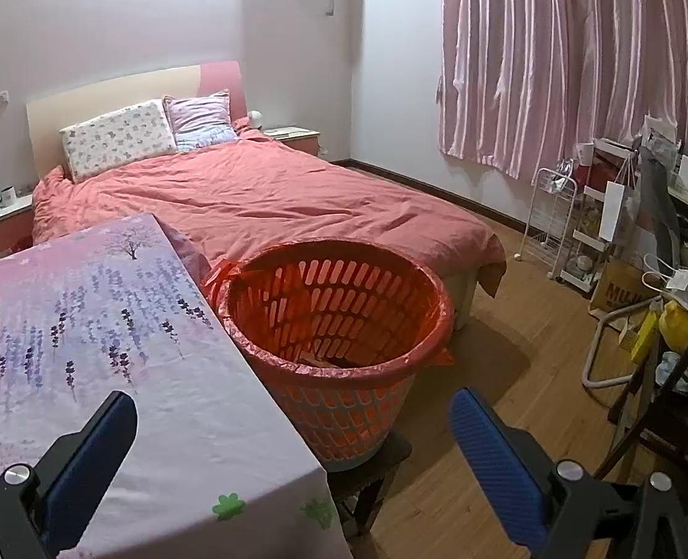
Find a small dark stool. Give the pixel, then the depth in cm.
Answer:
(372,466), 52.3 cm

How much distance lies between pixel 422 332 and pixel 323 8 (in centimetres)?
308.9

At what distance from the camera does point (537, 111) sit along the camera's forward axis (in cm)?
193.5

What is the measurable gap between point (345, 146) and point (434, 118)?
95.8 centimetres

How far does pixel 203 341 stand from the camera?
346mm

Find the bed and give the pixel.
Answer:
[270, 198]

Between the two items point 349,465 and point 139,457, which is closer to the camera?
point 139,457

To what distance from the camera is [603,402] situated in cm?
114.0

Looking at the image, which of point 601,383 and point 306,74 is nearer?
point 601,383

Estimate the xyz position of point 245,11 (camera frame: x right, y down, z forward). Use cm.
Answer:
(-63.6, -193.6, 216.7)

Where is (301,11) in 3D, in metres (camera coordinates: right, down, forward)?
(-0.261, -2.111, 2.438)

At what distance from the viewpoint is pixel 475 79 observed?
219.2 centimetres

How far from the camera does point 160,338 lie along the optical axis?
34.4 centimetres

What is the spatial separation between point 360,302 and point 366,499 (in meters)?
0.417

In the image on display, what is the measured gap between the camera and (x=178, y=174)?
1714 millimetres

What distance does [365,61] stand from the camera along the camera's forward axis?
286.2 cm

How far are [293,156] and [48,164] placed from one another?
58.69 inches

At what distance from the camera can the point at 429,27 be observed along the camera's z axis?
2.311 meters

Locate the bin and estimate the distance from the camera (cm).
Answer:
[335, 340], 62.5 cm

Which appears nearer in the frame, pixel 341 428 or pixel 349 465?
pixel 341 428
